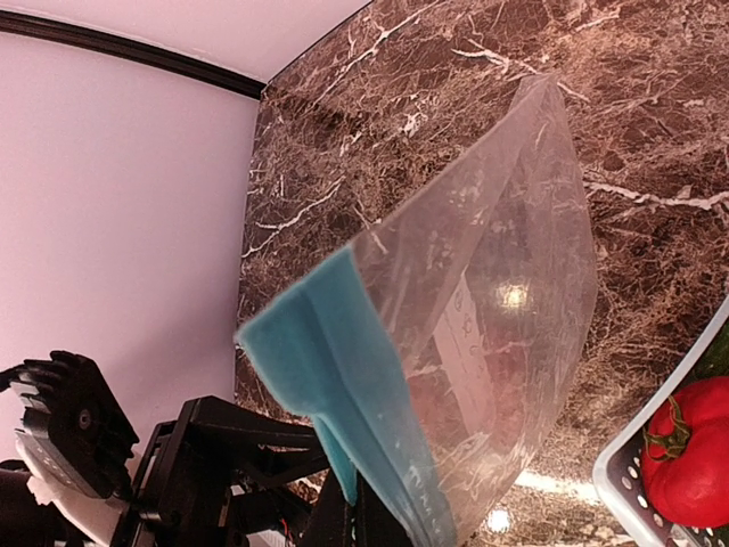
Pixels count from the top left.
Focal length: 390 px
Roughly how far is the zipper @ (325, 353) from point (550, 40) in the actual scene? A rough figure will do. ~0.36m
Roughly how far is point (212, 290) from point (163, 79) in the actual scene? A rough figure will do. ~0.43m
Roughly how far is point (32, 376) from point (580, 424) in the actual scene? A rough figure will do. ~0.31m
